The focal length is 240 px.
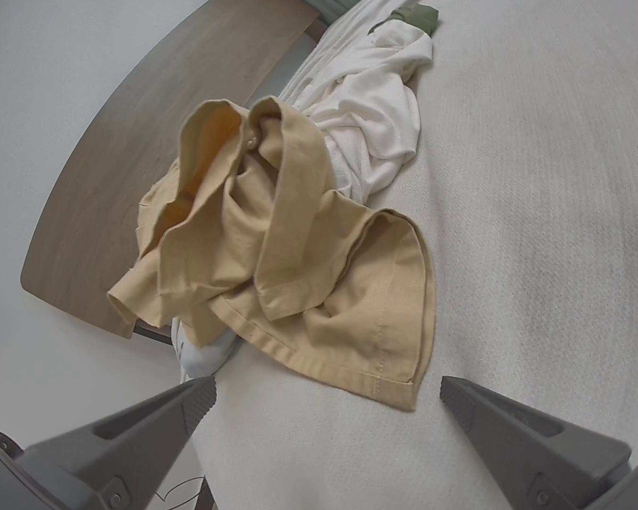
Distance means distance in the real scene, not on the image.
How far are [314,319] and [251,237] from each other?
0.067 meters

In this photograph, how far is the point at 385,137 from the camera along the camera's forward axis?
0.541 ft

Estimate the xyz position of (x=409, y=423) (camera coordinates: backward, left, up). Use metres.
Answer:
(-0.092, -0.040, -0.076)

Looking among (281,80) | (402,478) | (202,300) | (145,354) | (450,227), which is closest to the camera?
(402,478)

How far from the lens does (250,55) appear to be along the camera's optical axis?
0.726m

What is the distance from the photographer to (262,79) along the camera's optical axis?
0.757 meters

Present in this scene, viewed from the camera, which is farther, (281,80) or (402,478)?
(281,80)

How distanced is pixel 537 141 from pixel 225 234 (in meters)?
0.187

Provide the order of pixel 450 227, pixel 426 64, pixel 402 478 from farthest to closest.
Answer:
pixel 426 64 > pixel 450 227 > pixel 402 478

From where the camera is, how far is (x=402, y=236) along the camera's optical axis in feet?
0.429

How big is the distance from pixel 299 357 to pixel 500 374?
12.4cm

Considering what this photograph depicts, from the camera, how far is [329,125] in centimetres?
19.2

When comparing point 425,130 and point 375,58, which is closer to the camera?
point 425,130

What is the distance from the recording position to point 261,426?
0.165 meters

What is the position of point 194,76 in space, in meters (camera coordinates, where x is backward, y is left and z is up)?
(-0.643, 0.413, 0.586)

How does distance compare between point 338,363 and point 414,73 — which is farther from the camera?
point 414,73

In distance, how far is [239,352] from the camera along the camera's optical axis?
240 mm

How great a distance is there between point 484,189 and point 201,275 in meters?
0.177

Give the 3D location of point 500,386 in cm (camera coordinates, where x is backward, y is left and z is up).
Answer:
(-7.1, -6.9, -5.0)

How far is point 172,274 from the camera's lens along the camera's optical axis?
0.475ft

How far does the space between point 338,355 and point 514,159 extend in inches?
5.74

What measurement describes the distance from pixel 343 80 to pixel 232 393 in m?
0.323

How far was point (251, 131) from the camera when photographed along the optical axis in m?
0.143
